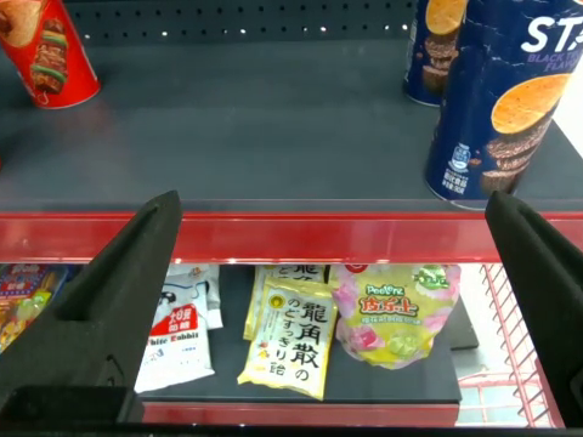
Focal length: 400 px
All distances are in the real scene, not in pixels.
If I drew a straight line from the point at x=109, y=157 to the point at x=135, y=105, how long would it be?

Straight-line distance, the point at x=109, y=157 to the point at x=135, y=105: 0.091 meters.

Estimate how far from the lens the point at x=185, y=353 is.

By my estimate, the point at x=185, y=353 is 0.640 meters from the camera.

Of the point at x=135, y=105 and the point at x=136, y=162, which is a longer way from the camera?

Between the point at x=135, y=105 and the point at x=136, y=162, the greater distance from the camera belongs to the point at x=135, y=105.

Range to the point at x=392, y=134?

In this image, the depth of the point at x=392, y=134 is roughly 0.336 meters.

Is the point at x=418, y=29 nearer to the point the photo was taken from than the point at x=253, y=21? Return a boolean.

True

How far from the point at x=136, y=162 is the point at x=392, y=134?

distance from the point at x=392, y=134 to the point at x=136, y=162 is roughly 0.212 meters

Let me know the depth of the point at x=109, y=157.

From where the picture was taken, the point at x=109, y=157 is about 0.329 meters away.

